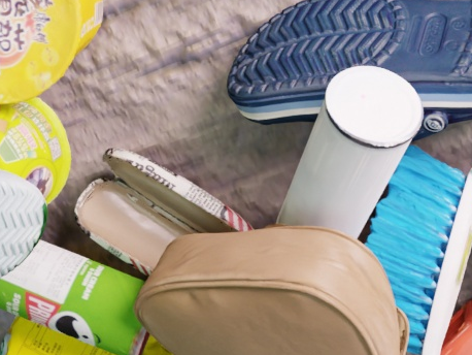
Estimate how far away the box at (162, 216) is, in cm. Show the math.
Edges: (109, 148), (241, 231)
Physical size ≈ 13.4 cm
Size in the image = √((241 − 109)² + (231 − 148)²) = 156 px
Focal length ≈ 950 px
Depth = focal length × physical size ÷ size in the image = 950 × 13.4 ÷ 156 = 81.6 cm
